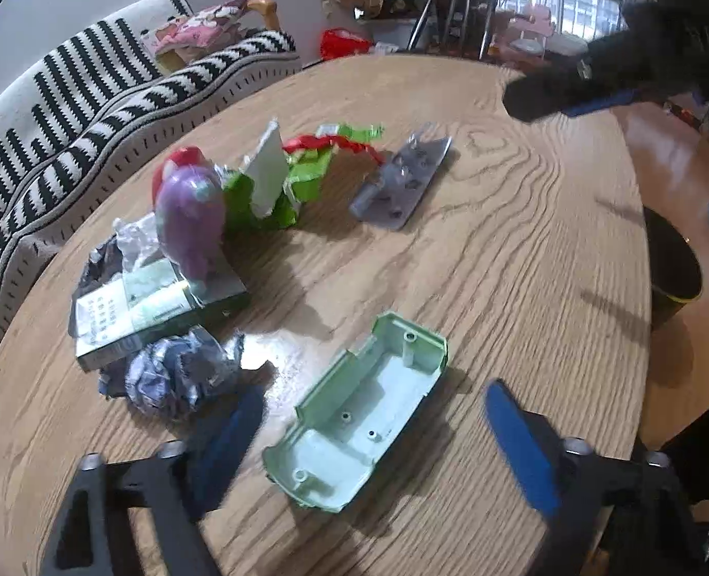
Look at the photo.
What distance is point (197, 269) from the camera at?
The depth is 0.150 meters.
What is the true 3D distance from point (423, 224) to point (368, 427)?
~0.122 meters
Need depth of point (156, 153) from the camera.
That's 0.667 meters.
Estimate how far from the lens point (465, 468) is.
Maybe 0.105 meters.
